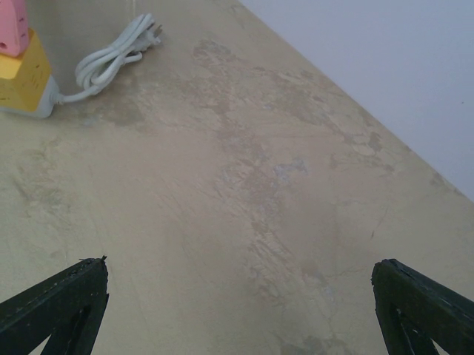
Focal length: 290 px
<question>Is the yellow cube at pixel x=25, y=74 in the direction the gripper goes when it moves right in the camera image?</question>
<answer>no</answer>
<question>To push the pink plug at pixel x=13, y=20 out of the shot without it ever being centred, should the camera turn left or right?</question>
<answer>right</answer>
